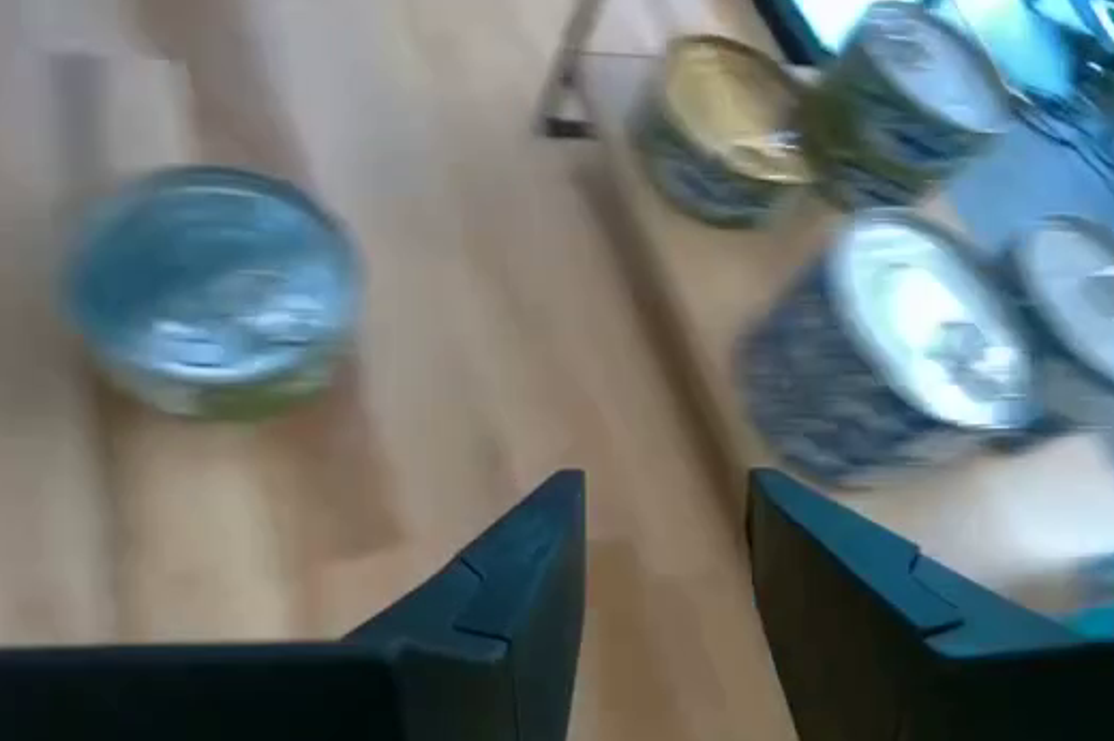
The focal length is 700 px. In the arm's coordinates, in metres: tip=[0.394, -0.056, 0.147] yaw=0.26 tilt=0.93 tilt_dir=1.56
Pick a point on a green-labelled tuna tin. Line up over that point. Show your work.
Green-labelled tuna tin: at (215, 266)
Spot straight below the gripper: (487, 648)
Error right in the image ≈ -0.108 m
Error up in the image ≈ 0.106 m
Image right, in the arm's axes = (cos(yaw), sin(yaw)) = (cos(0.26), sin(0.26)) = (0.966, 0.257)
Image up, in the arm's axes = (-sin(yaw), cos(yaw)) = (-0.257, 0.966)
Move = error right × image right + error up × image up = -0.108 × (0.966, 0.257) + 0.106 × (-0.257, 0.966) = (-0.132, 0.075) m
Goal = tip + move = (0.394, -0.056) + (-0.132, 0.075) = (0.262, 0.019) m
Distance to move = √((-0.132)² + 0.075²) = 0.152 m
Already lined up (within 0.02 m)? 0.152 ≥ 0.02, so no
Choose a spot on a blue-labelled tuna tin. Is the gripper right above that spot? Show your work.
Blue-labelled tuna tin: at (885, 354)
Spot straight below the gripper: (487, 648)
Error right in the image ≈ 0.092 m
Error up in the image ≈ 0.075 m
Image right, in the arm's axes = (cos(yaw), sin(yaw)) = (cos(0.26), sin(0.26)) = (0.966, 0.257)
Image up, in the arm's axes = (-sin(yaw), cos(yaw)) = (-0.257, 0.966)
Move = error right × image right + error up × image up = 0.092 × (0.966, 0.257) + 0.075 × (-0.257, 0.966) = (0.070, 0.096) m
Goal = tip + move = (0.394, -0.056) + (0.070, 0.096) = (0.464, 0.040) m
Distance to move = √(0.070² + 0.096²) = 0.119 m
Lined up (within 0.02 m)? 0.119 ≥ 0.02, so no
